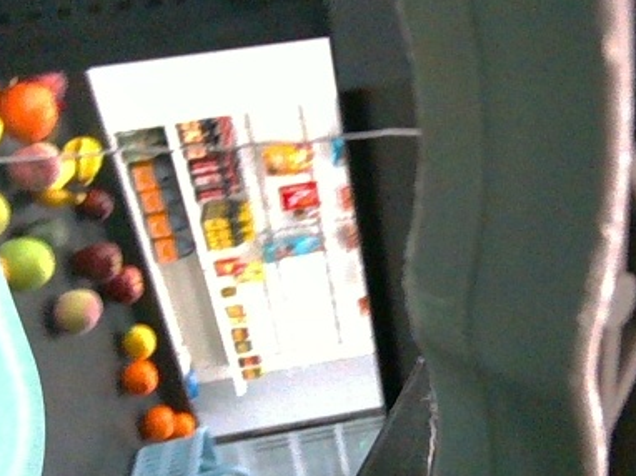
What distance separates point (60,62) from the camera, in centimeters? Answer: 62.0 centimeters, roughly.
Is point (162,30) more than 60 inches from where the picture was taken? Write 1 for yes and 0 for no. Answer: 0
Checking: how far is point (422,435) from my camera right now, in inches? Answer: Its depth is about 3.1 inches.
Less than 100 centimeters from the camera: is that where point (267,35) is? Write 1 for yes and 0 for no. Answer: 1
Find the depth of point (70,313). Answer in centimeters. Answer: Maybe 121.2 centimeters.
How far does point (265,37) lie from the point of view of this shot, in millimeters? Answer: 610 millimeters or so.
